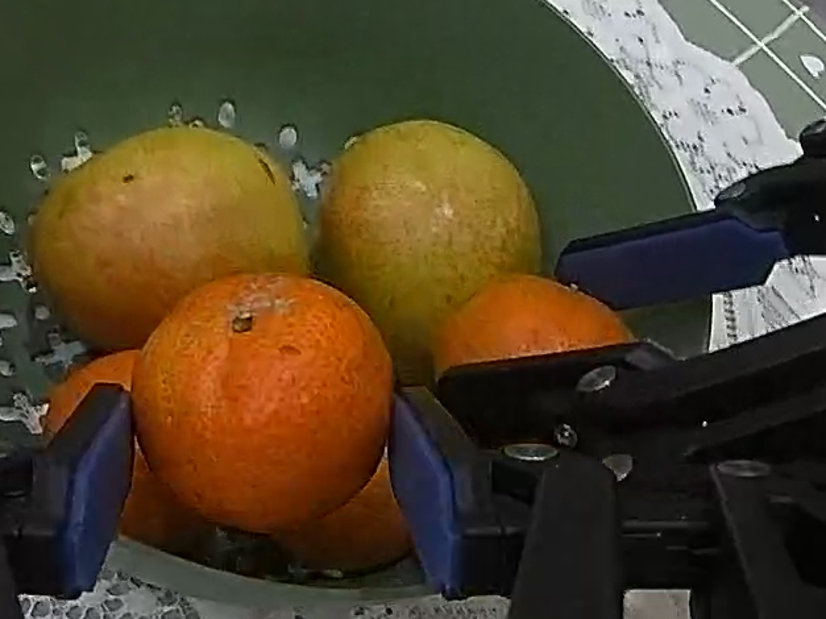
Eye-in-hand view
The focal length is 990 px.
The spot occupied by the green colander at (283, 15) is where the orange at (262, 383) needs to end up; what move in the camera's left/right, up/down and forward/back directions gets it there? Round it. 1 cm right, 8 cm up, 15 cm forward
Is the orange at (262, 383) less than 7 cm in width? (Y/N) Y
